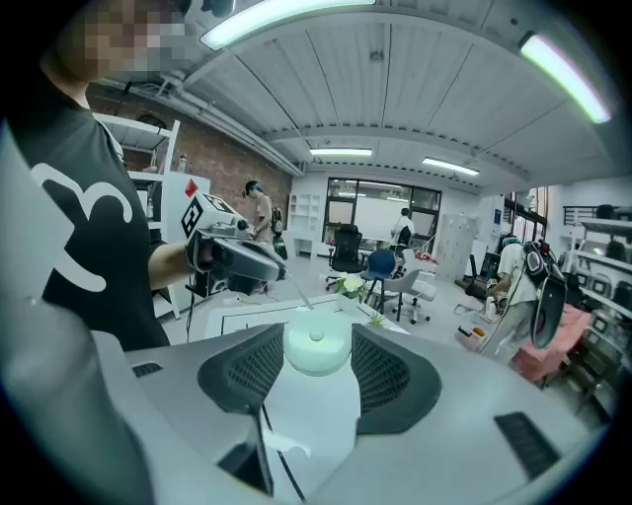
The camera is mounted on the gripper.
Please give distance of pixel (291,254) from pixel (216,243).
a. 760 centimetres
b. 432 centimetres
c. 245 centimetres
b
I need to know which is nearer the camera, pixel (431,187) or pixel (216,243).
a. pixel (216,243)
b. pixel (431,187)
a
From where this photo was taken, how far away is pixel (427,302)?
a. 220 centimetres
b. 128 centimetres
a
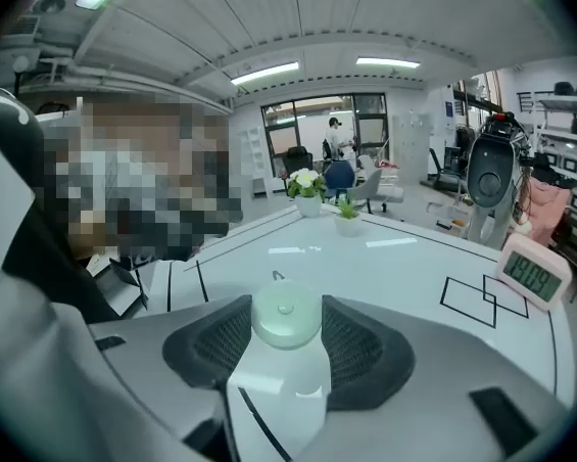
Please give distance of pixel (330,102) from pixel (284,258).
a. 221 centimetres
b. 476 centimetres
b
I need to know which is nearer the camera, the round pale-green tape measure at (286,316) or pixel (295,84).
a. pixel (295,84)
b. the round pale-green tape measure at (286,316)
b
From where this photo was taken, how far away is pixel (212,273)?
a. 31 centimetres
b. 45 centimetres
c. 22 centimetres
d. 64 centimetres
a
